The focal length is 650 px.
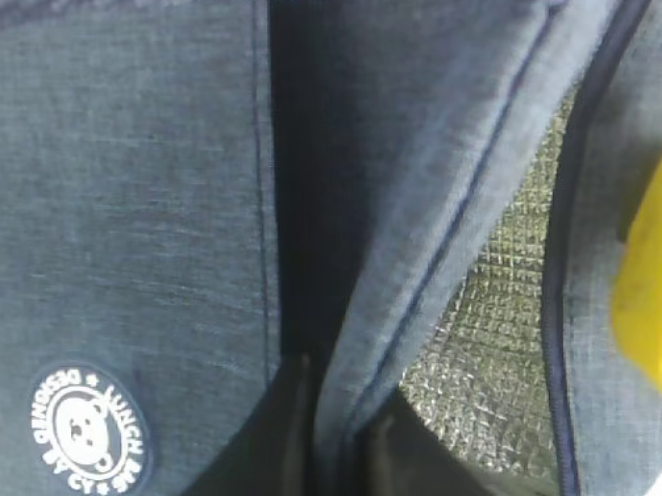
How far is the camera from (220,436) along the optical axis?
0.13m

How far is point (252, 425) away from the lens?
9.3cm

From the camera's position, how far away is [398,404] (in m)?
0.10

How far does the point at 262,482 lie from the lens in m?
0.08

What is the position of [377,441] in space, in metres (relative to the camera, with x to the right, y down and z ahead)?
(0.006, 0.026, 0.088)

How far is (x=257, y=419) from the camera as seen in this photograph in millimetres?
94

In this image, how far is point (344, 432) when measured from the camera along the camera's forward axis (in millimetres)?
96

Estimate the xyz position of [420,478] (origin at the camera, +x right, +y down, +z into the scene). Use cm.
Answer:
(1.1, 2.8, 7.9)

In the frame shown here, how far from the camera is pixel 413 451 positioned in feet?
0.28

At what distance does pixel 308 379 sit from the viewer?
10.6cm

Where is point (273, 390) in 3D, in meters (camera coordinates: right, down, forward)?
(-0.009, 0.022, 0.103)

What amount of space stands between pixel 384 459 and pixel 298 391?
0.02 metres

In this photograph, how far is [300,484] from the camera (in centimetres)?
8.5
